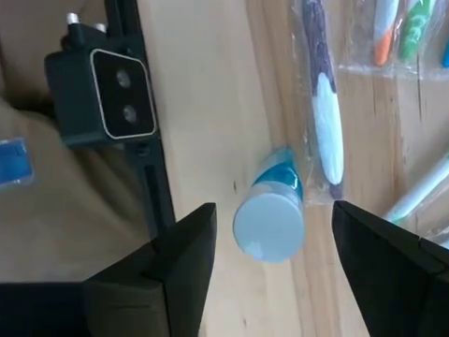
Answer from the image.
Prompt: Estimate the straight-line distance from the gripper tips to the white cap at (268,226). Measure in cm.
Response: 1.4

